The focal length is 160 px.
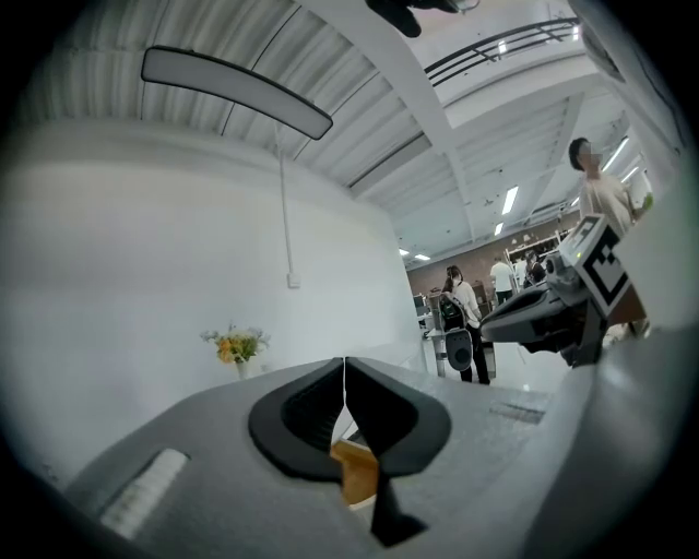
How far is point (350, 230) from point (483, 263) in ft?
19.470

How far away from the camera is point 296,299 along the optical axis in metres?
1.076

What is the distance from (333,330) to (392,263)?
149.2 centimetres

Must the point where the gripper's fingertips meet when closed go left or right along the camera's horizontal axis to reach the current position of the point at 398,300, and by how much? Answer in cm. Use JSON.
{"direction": "right", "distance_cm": 66.6}

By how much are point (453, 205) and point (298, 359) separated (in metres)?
3.955

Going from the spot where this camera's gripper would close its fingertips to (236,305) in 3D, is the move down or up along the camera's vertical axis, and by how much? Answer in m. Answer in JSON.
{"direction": "down", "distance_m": 0.098}

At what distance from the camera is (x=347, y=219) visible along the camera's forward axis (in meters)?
1.829

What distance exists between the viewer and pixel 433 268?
622.3 centimetres

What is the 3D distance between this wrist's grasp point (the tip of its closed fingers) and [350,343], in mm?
1295

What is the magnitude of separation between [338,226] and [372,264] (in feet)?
2.026

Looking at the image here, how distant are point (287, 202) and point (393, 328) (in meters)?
1.724

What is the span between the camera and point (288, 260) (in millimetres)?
1122

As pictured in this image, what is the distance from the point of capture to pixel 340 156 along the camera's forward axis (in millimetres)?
1557

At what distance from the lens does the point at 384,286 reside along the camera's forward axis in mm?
1989

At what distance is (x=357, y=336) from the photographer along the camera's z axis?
4.576ft

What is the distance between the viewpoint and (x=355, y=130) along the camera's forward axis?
1265 millimetres

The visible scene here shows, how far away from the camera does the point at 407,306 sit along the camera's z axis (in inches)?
92.04

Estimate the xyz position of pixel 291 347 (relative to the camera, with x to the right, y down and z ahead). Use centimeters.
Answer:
(-34.9, 43.6, 94.5)

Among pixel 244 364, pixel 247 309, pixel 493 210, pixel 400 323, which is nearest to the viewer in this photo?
pixel 244 364

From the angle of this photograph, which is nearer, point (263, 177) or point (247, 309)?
point (247, 309)

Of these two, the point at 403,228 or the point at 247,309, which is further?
the point at 403,228

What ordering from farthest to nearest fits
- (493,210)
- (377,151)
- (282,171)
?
(493,210) → (377,151) → (282,171)

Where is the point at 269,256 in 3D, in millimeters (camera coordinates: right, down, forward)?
(-514, -140, 1019)

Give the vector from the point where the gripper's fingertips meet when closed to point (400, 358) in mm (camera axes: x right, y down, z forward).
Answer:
(293, 414, 757)

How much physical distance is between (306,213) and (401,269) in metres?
1.746

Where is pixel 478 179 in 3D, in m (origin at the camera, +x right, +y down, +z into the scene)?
(2.326, -1.739, 2.215)
